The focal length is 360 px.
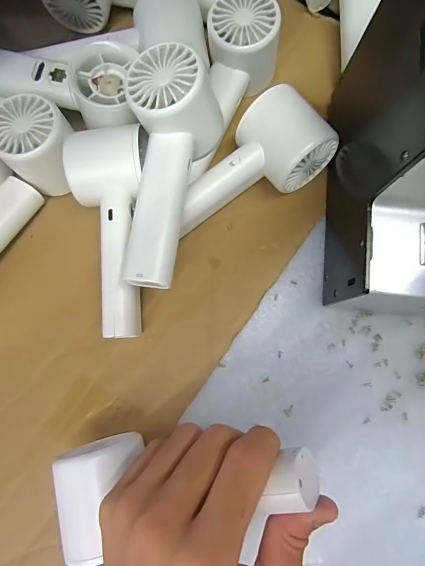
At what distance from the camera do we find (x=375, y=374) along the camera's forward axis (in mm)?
270

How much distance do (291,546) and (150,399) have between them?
5.19 inches

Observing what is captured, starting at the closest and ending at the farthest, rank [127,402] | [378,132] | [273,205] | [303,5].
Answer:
[378,132] → [127,402] → [273,205] → [303,5]

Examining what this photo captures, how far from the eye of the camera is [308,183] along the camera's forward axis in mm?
295

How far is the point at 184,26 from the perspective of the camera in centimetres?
28.5

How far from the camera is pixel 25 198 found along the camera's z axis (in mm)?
282

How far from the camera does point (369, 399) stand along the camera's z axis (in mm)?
268

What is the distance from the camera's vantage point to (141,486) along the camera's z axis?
6.79 inches

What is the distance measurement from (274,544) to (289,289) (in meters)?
0.168

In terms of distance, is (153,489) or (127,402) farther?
(127,402)

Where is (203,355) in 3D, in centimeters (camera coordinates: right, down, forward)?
(-0.6, 5.4, 26.5)

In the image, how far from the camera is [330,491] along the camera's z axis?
0.259 meters

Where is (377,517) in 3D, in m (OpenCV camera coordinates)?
(0.118, 0.168, 0.257)

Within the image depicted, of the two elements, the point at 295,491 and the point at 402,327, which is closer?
the point at 295,491

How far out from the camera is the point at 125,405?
0.864 feet

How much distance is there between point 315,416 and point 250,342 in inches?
2.84

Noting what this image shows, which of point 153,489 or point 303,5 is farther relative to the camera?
point 303,5

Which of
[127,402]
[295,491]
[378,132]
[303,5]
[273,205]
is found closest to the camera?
[295,491]

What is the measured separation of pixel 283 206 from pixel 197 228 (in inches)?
2.87

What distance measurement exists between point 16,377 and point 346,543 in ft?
0.883

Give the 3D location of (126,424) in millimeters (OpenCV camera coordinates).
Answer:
(-62, 103, 261)

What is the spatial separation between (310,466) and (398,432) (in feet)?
0.426

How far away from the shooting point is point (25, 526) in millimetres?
249
